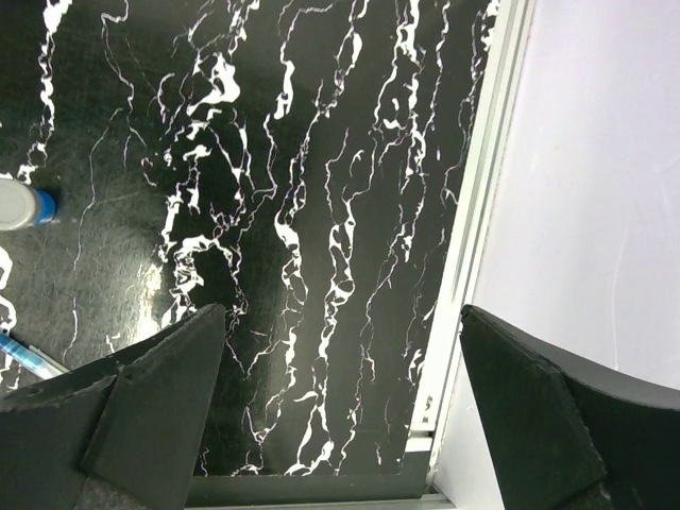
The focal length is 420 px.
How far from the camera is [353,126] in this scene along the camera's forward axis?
400 mm

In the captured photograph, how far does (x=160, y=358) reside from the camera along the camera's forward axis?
0.098 m

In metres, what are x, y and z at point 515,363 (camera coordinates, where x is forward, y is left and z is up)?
(0.100, -0.042, -0.025)

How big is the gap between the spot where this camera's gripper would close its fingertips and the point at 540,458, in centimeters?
7.9

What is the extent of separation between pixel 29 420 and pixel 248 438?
368mm

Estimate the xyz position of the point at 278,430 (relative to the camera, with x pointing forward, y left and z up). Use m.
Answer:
(0.403, 0.063, -0.166)

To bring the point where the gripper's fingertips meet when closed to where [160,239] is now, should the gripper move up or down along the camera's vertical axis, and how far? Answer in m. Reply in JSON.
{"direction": "up", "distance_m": 0.036}

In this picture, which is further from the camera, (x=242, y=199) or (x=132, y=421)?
(x=242, y=199)

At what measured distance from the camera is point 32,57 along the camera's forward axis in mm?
303

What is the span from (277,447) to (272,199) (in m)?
0.240

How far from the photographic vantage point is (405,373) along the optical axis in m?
0.450

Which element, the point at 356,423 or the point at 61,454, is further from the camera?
the point at 356,423

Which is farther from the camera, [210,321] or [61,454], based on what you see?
[210,321]

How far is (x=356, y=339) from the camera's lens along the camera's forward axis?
1.389ft

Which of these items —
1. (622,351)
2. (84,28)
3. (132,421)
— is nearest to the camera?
(132,421)

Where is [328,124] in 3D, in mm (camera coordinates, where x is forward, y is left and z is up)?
(391, 14, 127)

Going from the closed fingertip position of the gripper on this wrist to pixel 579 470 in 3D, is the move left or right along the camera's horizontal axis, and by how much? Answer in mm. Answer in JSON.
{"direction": "right", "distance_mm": 44}

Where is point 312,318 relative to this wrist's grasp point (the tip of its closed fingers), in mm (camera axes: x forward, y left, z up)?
(255, 28, -37)

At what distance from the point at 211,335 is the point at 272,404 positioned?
0.287 meters

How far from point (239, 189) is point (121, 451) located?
30.6 centimetres

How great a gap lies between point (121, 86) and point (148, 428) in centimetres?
32.0

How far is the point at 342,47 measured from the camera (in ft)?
1.274

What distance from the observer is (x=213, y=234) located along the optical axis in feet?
1.189

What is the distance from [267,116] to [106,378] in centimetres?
32.4

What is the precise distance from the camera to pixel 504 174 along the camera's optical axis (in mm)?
491

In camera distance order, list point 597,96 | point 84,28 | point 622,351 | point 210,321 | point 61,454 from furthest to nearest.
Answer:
point 597,96 > point 622,351 > point 84,28 > point 210,321 > point 61,454

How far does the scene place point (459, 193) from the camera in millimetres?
452
